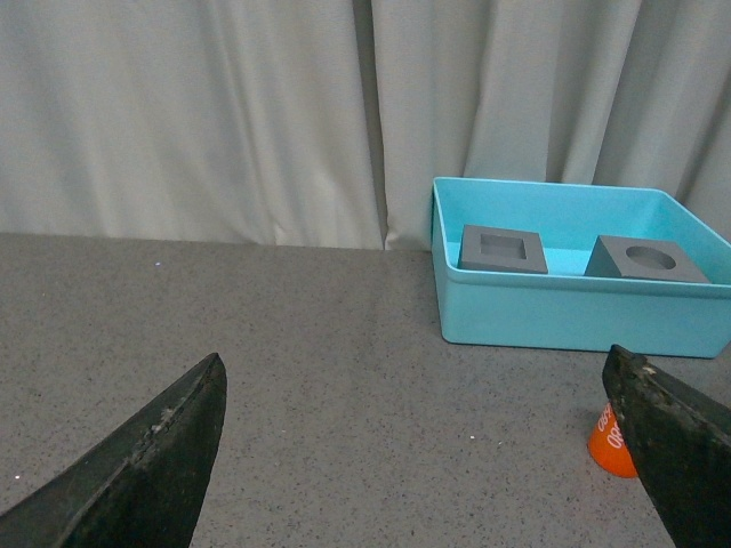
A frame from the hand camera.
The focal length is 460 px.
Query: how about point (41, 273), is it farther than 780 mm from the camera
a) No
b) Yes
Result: a
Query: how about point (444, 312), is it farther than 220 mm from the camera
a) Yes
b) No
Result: a
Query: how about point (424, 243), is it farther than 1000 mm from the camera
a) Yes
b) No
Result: b
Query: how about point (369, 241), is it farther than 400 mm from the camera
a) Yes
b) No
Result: a
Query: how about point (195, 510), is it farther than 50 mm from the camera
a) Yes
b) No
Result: a
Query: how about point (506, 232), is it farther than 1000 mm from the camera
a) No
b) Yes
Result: a
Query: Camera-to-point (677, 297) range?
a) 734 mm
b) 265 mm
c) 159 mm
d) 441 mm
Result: d
